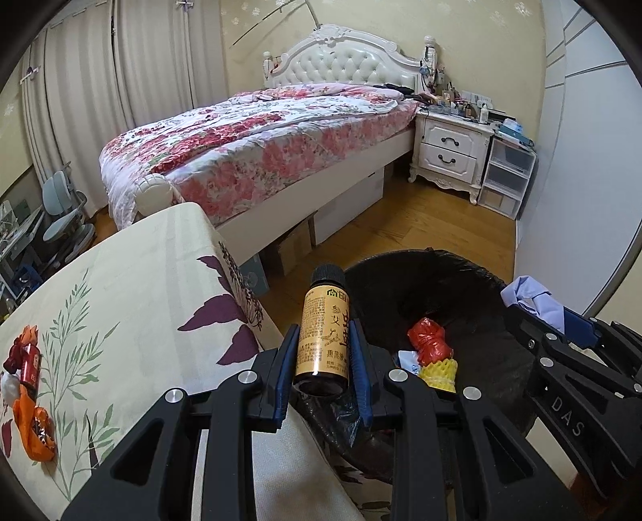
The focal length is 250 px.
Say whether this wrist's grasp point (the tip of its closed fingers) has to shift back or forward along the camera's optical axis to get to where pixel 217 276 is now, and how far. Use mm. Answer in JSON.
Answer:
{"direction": "forward", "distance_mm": 73}

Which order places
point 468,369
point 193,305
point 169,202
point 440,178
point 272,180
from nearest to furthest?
point 193,305
point 468,369
point 169,202
point 272,180
point 440,178

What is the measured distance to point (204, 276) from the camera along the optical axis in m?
0.20

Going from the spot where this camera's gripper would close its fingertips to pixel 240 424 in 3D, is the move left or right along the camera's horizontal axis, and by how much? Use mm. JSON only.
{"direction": "left", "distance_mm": 22}

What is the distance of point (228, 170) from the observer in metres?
0.59

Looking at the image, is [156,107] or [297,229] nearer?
[297,229]

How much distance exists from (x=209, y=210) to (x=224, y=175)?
0.10 m

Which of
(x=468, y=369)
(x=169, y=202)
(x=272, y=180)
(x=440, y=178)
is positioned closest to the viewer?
(x=468, y=369)

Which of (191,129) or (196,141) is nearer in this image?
(196,141)

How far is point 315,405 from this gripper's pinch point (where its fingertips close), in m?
0.09

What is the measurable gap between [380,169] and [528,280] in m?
1.39

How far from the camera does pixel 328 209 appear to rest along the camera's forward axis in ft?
3.72

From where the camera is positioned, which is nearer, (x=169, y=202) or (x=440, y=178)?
(x=169, y=202)

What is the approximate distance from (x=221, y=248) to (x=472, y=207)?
171.0 centimetres

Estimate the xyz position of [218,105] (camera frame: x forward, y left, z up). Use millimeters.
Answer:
(1764, 966, 1530)

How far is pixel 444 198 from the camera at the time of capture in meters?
1.55

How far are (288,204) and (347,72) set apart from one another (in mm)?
1782

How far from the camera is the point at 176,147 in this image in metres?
0.54

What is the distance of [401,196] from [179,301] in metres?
1.61

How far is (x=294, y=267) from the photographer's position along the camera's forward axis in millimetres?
1116

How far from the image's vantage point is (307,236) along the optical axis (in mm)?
1103

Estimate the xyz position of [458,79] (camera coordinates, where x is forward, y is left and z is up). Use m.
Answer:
(1.271, -1.065, 1.489)

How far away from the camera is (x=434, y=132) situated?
1346mm

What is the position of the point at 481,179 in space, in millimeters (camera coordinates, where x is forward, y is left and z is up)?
(1367, -1103, 625)

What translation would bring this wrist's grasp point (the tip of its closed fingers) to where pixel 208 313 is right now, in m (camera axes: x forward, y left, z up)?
(0.042, 0.087, 0.001)

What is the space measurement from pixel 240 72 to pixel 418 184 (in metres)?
2.77

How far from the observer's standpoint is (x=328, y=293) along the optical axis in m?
0.12
